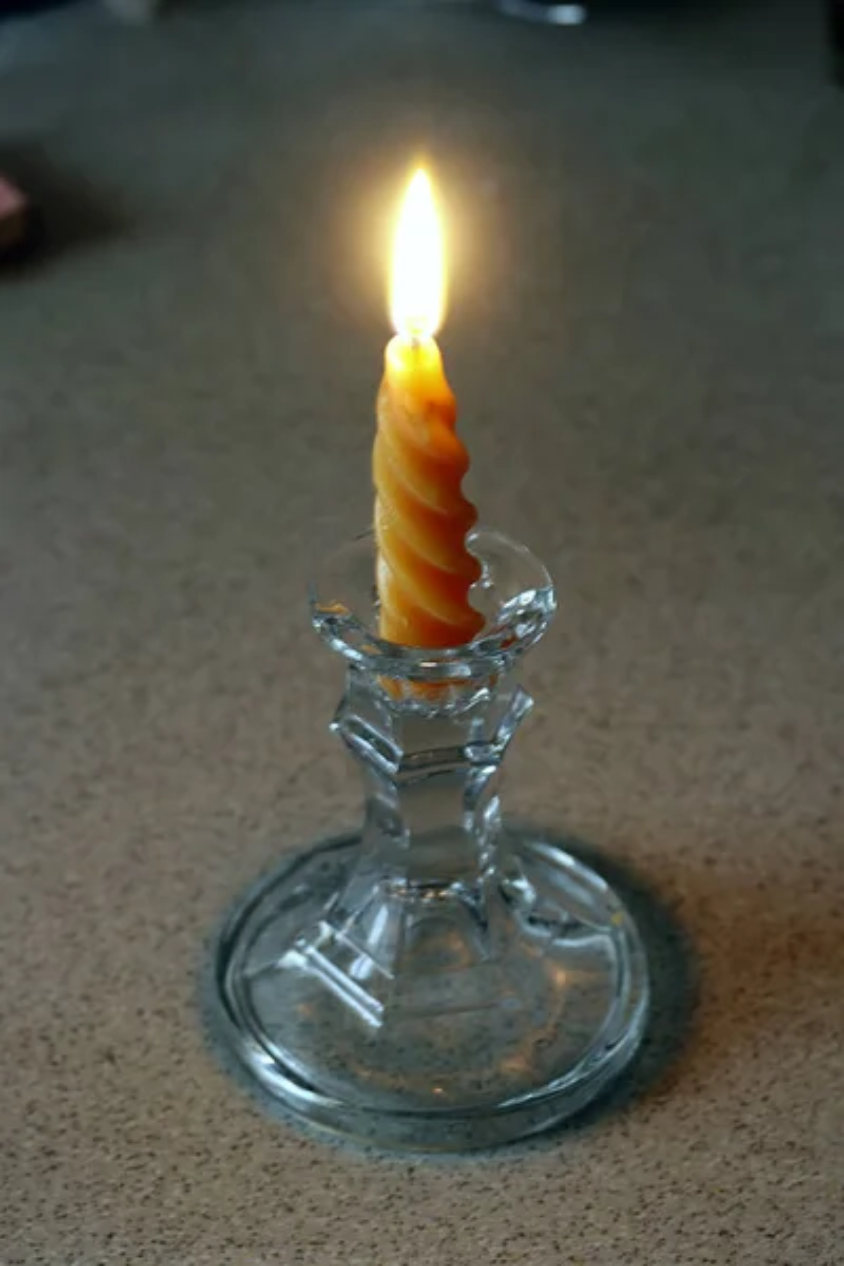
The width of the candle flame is 1 cm.
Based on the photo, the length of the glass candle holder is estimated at 14 cm.
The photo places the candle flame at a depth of 58 cm.
